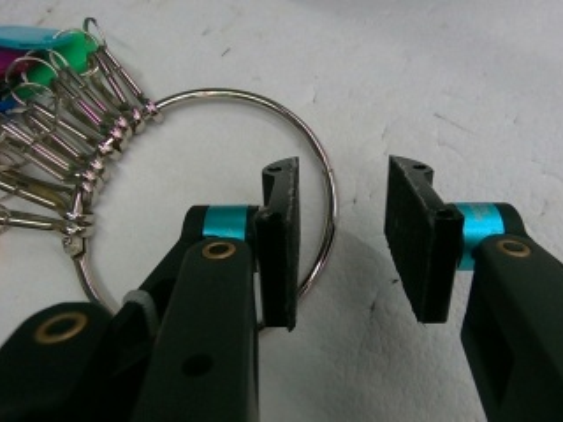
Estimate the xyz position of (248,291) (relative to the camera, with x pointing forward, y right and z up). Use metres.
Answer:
(0.062, -0.005, -0.013)

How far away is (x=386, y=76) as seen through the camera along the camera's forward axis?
0.14 meters

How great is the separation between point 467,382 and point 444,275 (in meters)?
0.04

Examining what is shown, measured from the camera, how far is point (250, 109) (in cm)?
13.9

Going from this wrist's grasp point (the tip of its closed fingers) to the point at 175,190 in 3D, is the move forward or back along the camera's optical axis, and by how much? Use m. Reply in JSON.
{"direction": "forward", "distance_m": 0.019}

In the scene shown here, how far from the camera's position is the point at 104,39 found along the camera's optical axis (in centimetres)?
16.3

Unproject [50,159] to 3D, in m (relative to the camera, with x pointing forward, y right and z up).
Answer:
(0.136, -0.078, 0.018)

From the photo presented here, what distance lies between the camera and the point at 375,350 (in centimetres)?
10.1

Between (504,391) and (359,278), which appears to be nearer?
(504,391)

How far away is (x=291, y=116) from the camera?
0.13 meters

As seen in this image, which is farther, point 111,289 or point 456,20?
point 456,20

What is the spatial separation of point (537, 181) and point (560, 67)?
1.93 inches

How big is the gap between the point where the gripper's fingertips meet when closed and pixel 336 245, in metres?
0.005

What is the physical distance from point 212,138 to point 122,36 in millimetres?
67

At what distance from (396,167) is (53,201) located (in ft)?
0.36

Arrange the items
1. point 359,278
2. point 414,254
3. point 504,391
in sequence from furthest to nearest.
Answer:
point 359,278 → point 414,254 → point 504,391

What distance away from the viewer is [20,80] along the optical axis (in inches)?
5.73

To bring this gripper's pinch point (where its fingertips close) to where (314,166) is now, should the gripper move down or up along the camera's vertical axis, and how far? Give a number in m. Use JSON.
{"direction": "up", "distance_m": 0.021}

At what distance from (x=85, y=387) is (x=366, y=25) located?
149 mm

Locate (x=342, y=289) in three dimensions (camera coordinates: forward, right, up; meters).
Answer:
(0.109, 0.018, -0.023)

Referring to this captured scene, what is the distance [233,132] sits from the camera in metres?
0.14

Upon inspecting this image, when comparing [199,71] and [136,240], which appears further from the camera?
[199,71]

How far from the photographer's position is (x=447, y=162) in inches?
4.71

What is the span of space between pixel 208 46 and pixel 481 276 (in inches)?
5.22

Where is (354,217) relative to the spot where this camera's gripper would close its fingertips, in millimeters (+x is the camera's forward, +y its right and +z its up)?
(6, 5, 4)

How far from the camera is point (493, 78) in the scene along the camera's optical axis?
0.427ft

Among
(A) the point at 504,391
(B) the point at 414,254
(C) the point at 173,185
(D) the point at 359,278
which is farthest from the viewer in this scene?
(C) the point at 173,185
